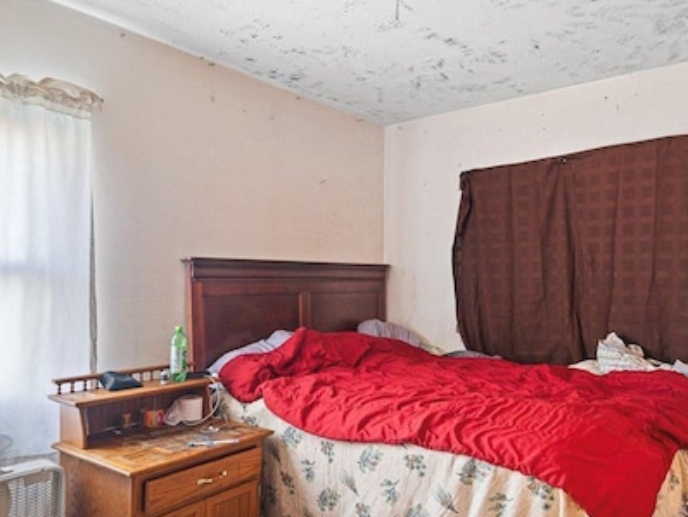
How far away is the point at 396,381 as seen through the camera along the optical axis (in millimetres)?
2530

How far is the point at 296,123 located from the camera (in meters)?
3.55

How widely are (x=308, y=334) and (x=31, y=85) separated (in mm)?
1640

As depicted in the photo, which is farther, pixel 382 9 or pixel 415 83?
pixel 415 83

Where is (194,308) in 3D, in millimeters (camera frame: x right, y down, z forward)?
(-774, 266, 2856)

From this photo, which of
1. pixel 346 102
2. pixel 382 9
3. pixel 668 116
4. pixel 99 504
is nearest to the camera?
pixel 99 504

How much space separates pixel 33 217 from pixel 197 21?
1142 millimetres

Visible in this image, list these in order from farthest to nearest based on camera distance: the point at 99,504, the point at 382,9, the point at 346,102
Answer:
the point at 346,102 → the point at 382,9 → the point at 99,504

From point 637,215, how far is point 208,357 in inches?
97.4

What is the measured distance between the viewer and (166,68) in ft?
9.38

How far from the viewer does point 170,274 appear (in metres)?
2.82

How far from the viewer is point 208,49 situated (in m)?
2.91

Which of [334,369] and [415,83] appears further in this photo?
[415,83]

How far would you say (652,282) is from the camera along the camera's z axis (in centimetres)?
289

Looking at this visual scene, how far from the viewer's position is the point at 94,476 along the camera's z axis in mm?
2031

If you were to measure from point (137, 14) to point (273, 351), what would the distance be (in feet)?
5.51

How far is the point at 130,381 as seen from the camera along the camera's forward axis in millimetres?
2325

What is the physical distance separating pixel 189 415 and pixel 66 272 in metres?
0.82

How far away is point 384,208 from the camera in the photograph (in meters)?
4.18

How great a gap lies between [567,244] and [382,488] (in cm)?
199

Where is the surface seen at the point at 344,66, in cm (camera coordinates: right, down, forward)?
(1, -107, 307)

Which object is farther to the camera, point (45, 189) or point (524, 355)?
point (524, 355)

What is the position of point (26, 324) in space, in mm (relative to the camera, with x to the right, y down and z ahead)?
(-1279, 270, 2246)
